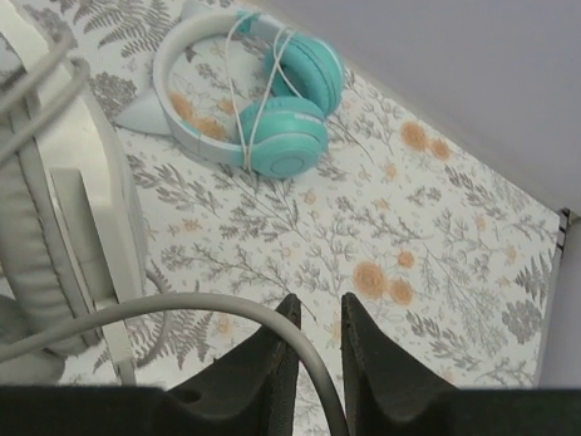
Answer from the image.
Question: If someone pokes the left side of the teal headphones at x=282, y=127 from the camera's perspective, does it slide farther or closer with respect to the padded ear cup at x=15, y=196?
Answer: farther

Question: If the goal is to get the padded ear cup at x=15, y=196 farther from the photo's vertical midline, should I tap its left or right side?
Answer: right

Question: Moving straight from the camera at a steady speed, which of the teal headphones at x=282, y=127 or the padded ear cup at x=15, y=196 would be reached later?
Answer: the teal headphones

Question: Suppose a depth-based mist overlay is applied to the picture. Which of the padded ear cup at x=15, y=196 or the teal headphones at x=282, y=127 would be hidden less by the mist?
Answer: the padded ear cup

